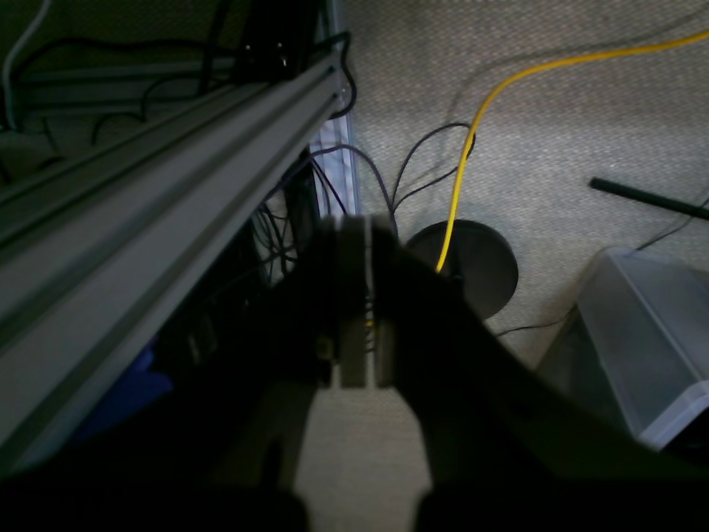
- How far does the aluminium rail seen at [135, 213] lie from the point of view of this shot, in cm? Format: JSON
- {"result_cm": 16.8}
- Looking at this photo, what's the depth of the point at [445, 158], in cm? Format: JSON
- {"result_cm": 65.9}
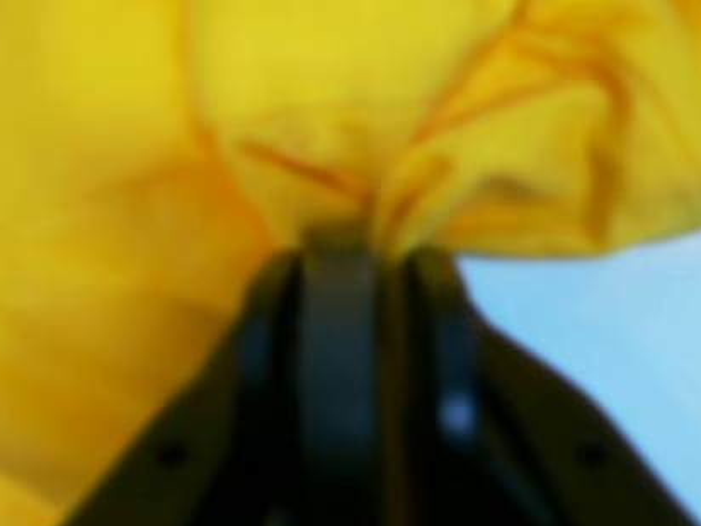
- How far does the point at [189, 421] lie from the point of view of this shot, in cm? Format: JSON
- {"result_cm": 8.9}
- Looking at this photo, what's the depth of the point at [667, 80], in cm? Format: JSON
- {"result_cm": 11.7}
